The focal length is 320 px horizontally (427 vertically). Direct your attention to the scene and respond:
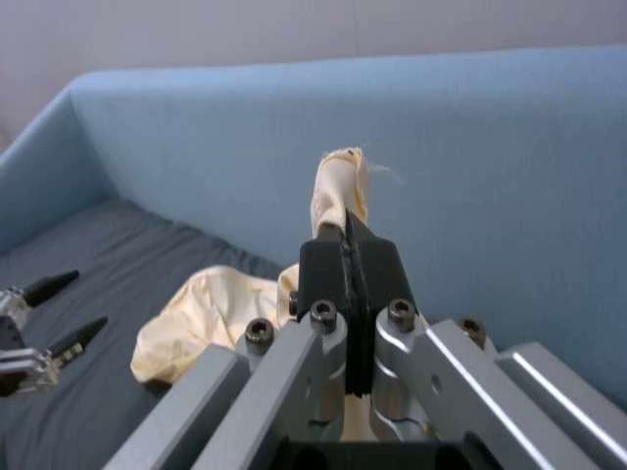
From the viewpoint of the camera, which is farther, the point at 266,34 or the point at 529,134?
the point at 266,34

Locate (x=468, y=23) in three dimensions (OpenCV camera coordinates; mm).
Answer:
(289, -288, 577)

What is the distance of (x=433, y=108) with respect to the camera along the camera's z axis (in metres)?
0.529

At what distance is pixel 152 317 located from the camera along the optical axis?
29.95 inches

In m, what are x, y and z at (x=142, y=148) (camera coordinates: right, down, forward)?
(-0.582, -0.225, 1.103)

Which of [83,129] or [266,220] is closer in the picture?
[266,220]

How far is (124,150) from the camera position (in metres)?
1.176

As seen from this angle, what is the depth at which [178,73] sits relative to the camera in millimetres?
936

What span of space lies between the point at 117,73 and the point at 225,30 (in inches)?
20.04

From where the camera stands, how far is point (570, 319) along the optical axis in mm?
516

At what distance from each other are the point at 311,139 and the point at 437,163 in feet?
0.870

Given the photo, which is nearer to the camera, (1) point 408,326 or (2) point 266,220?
(1) point 408,326

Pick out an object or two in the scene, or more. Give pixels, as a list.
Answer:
- garment [342,186]

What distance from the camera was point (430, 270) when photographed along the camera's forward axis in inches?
24.89

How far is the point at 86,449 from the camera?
1.826ft

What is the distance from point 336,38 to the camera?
2.396 ft

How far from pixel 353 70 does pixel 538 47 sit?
31.5 cm

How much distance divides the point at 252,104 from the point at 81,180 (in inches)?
37.73
